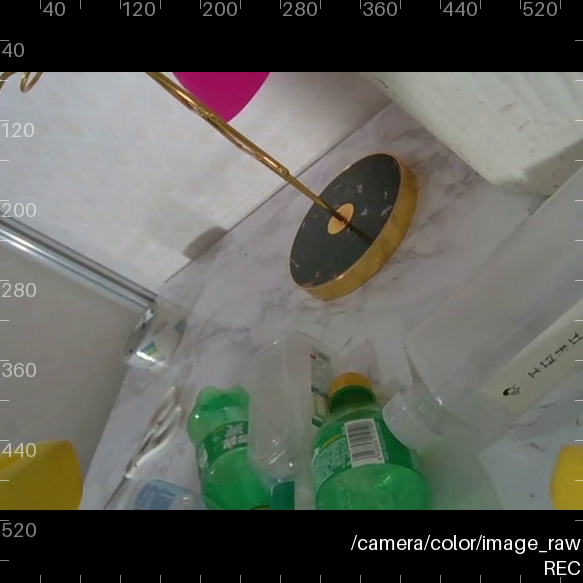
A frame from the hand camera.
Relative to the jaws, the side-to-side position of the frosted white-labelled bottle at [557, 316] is 4.1 inches right.
